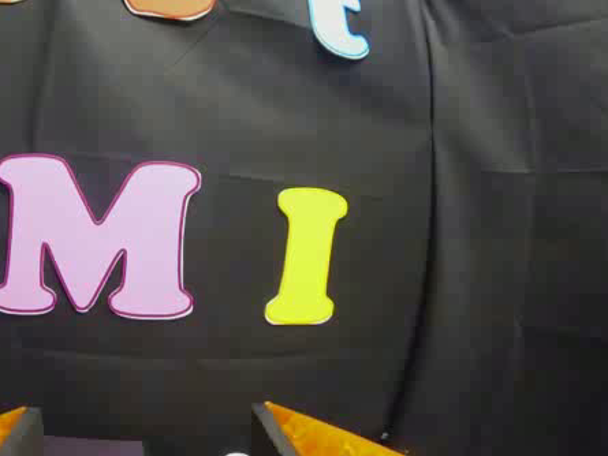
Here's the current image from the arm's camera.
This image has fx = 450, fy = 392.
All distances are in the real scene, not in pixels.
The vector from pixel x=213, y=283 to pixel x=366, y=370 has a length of 453 millimeters.
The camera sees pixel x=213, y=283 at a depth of 820 millimeters.
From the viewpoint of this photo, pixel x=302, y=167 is 927 millimeters away.
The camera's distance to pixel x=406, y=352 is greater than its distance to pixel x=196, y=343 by 263 millimeters.
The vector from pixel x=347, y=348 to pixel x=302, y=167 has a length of 460 millimeters.
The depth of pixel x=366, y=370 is 999 millimeters.
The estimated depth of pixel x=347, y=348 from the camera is 970 millimeters.
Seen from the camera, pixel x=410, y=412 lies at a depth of 1043 millimeters.
